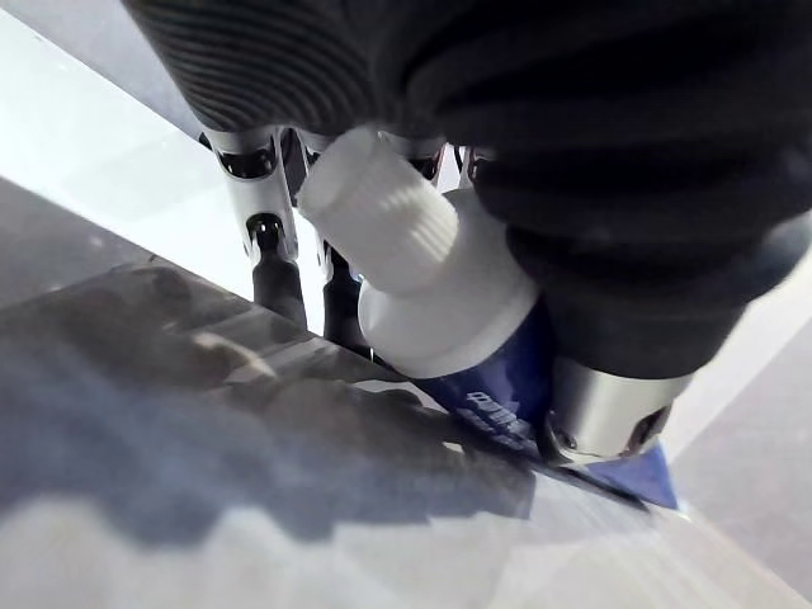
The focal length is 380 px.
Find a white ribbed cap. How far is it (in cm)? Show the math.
Position in the image: (376, 209)
Edge pixels: (321, 155), (437, 269)
Size in pixels = sqrt((437 - 321)^2 + (269 - 155)^2) = 163 px
Real size: about 2.6 cm
Depth = focal length * real size / size in pixels = 380 * 2.6 / 163 = 6.1 cm
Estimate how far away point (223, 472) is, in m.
0.073
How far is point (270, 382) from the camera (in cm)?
9.5
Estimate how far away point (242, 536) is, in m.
0.062
